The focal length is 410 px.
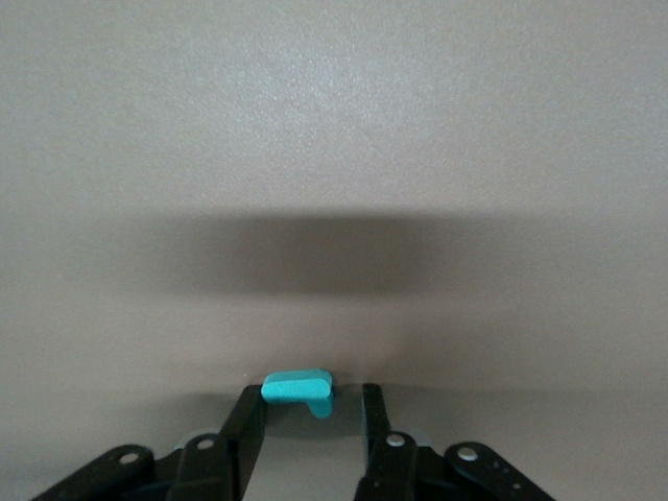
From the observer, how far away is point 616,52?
0.433ft

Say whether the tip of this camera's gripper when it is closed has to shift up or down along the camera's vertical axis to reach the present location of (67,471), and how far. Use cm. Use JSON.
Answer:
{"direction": "down", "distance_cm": 2.3}

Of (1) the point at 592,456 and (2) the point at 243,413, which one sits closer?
(2) the point at 243,413

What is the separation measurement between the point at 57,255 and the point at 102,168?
36mm

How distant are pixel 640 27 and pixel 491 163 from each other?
63mm

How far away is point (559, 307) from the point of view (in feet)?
0.49

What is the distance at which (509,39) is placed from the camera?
0.430 ft

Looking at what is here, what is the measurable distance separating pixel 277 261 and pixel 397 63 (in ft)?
0.26

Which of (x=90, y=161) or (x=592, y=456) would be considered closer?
(x=90, y=161)

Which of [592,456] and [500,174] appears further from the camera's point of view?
[592,456]

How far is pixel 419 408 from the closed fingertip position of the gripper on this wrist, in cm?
4.3

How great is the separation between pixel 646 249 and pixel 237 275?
5.81 inches

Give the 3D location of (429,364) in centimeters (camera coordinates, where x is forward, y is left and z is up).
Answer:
(15.2, -3.5, -4.1)

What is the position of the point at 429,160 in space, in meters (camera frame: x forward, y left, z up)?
(0.138, -0.031, 0.032)

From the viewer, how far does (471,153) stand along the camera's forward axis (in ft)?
0.45

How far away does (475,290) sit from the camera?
14.7cm

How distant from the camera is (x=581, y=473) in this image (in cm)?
16.1

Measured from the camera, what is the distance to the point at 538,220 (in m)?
0.14

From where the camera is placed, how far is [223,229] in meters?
0.14

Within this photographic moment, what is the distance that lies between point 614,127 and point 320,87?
0.330 ft

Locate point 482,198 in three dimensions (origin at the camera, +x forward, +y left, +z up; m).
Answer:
(0.141, -0.051, 0.020)

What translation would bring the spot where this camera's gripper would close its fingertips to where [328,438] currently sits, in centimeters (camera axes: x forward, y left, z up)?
(-0.7, -0.7, -1.0)

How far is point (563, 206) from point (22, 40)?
0.619 feet

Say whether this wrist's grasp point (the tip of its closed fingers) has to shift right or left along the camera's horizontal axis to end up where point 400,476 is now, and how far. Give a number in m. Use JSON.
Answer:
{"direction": "right", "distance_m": 0.025}

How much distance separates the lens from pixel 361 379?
15.3 cm
